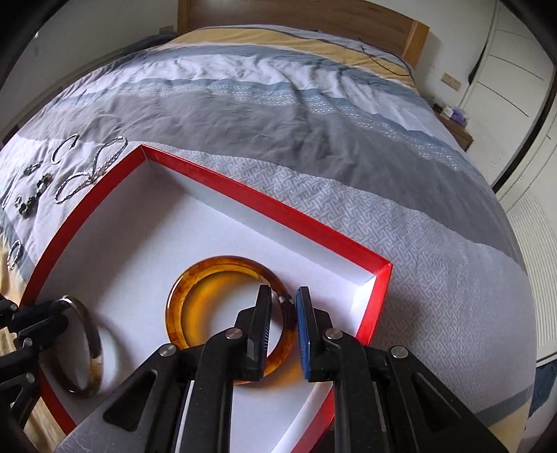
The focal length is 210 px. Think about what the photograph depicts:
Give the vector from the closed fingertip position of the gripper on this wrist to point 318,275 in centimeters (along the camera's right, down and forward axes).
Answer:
(2.1, -1.3, 0.3)

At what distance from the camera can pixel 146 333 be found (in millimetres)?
102

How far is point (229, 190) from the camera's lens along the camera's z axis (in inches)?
4.88

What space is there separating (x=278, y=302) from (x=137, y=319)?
0.091 meters

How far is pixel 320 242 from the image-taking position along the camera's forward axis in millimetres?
118

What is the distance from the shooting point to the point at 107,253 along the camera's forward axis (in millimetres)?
123

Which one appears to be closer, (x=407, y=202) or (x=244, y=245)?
(x=244, y=245)

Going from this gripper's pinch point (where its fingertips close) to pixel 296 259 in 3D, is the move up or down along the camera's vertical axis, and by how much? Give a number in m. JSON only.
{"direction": "up", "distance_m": 0.022}

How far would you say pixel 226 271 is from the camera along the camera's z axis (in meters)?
0.124

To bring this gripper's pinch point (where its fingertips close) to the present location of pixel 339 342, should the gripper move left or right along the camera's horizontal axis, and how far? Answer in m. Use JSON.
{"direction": "right", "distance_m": 0.019}

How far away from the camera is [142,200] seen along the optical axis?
149mm

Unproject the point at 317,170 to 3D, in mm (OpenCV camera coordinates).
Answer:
(30, -59, 182)

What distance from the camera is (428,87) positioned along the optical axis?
1021 millimetres

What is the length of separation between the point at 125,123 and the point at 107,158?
9.1 cm

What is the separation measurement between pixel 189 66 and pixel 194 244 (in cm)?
59.3

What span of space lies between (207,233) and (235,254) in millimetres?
25

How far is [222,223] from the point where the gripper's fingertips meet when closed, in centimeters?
6.5

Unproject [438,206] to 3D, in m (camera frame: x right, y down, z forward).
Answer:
(0.171, -0.034, 0.189)

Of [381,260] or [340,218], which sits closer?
[381,260]

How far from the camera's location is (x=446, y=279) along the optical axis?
0.447 feet

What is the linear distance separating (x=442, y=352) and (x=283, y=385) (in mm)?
114

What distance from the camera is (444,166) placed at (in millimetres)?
254

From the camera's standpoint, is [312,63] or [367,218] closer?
[367,218]

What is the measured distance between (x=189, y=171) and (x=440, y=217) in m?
0.232

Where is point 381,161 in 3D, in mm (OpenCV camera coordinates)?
(109, -84, 210)

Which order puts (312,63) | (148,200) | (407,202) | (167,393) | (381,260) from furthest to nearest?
1. (312,63)
2. (407,202)
3. (148,200)
4. (381,260)
5. (167,393)

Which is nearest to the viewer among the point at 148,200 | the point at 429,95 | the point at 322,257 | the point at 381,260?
the point at 381,260
